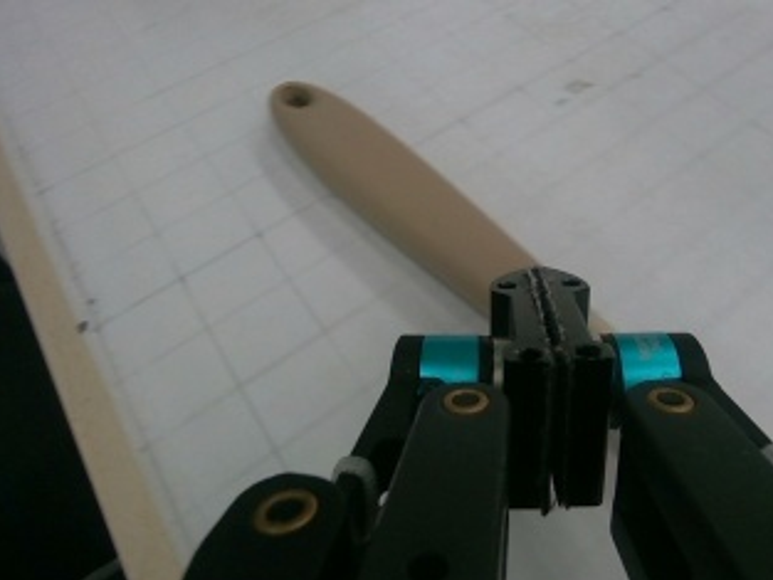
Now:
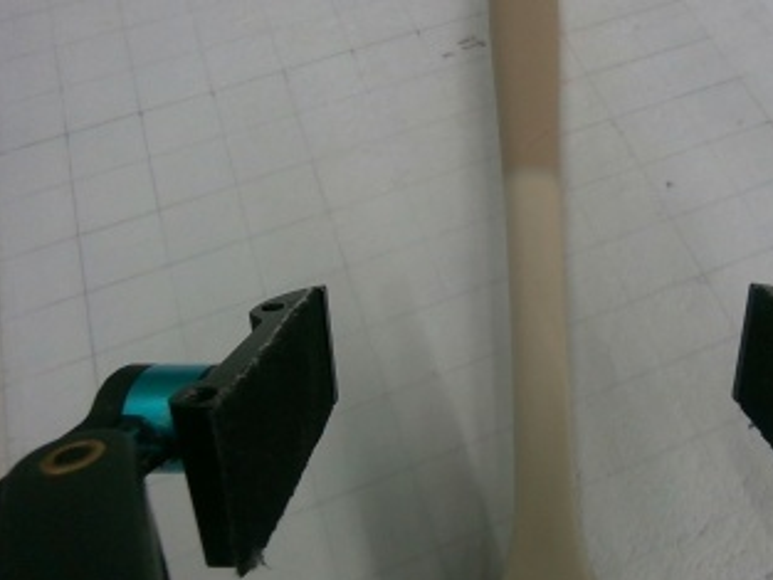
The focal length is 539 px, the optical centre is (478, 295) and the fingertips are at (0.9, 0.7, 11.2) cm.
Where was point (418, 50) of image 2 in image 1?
[529, 104]
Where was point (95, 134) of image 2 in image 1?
[216, 269]
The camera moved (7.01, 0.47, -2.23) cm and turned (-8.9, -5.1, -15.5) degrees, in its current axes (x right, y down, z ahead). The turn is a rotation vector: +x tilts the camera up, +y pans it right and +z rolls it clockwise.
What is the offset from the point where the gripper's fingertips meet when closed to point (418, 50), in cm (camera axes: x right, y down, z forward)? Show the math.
Match in image 1: (529, 104)
Lens distortion: small
Without the rotation = (529, 104) rotated by (8.9, 5.1, 15.5) degrees = (649, 30)
Disparity in x = 649 − 418 = 231 px
Pixels from centre = 649 − 478 = 171 px
Depth = (focal length × move right − pixels from centre × move ahead) / disparity = (539 × 7.01 − 171 × (-2.23)) / 231 = (3778.39 − (-381.33)) / 231 = 4159.72 / 231 = 18.0 cm
Right of the camera = (x − centre x) × depth / focal length = (418 − 478) × 18.0 / 539 = -2.0 cm
Down from the camera = (y − centre y) × depth / focal length = (50 − 295) × 18.0 / 539 = -8.2 cm
Offset = (right, down, depth) − fingertips = (-2.0, -8.2, 18.0) − (0.9, 0.7, 11.2) = (-2.9, -8.9, 6.8) cm
If I closed now, would that point be between the fingertips? no
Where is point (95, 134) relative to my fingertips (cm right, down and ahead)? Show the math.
Match in image 1: (216, 269)
Lens distortion: small
Without the rotation = (216, 269) rotated by (8.9, 5.1, 15.5) degrees = (293, 124)
Disparity in x = 293 − 95 = 198 px
Pixels from centre = 293 − 478 = -185 px
Depth = (focal length × move right − pixels from centre × move ahead) / disparity = (539 × 7.01 − (-185) × (-2.23)) / 198 = (3778.39 − 412.55) / 198 = 3365.84 / 198 = 17.0 cm
Right of the camera = (x − centre x) × depth / focal length = (95 − 478) × 17.0 / 539 = -12.1 cm
Down from the camera = (y − centre y) × depth / focal length = (134 − 295) × 17.0 / 539 = -5.1 cm
Offset = (right, down, depth) − fingertips = (-12.1, -5.1, 17.0) − (0.9, 0.7, 11.2) = (-13.0, -5.8, 5.8) cm
If I closed now, would that point be between the fingertips? no
